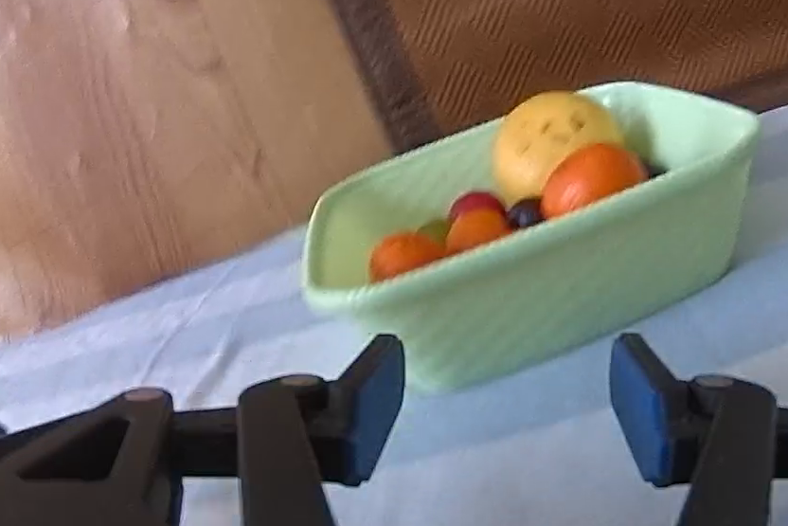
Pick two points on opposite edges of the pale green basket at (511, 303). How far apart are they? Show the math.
Real size ≈ 14.8 cm
Edge pixels: (325, 313), (752, 150)
Size in pixels = √((752 − 325)² + (313 − 150)²) = 457 px
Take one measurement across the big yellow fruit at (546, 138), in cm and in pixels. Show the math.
Real size ≈ 6.0 cm
Edge pixels: (493, 173), (600, 104)
Size in pixels = √((600 − 493)² + (173 − 104)²) = 127 px
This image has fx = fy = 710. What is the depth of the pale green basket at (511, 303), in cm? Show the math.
Distance = focal length × real size / size in pixels = 710 × 14.8 / 457 = 23.0 cm
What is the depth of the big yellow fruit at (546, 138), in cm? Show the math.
Distance = focal length × real size / size in pixels = 710 × 6.0 / 127 = 33.5 cm
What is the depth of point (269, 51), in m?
0.48
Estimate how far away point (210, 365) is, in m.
0.33
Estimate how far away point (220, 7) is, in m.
0.47
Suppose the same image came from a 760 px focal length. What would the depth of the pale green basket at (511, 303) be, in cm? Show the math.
Distance = focal length × real size / size in pixels = 760 × 14.8 / 457 = 24.6 cm
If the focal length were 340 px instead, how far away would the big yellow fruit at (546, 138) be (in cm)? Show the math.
Distance = focal length × real size / size in pixels = 340 × 6.0 / 127 = 16.1 cm
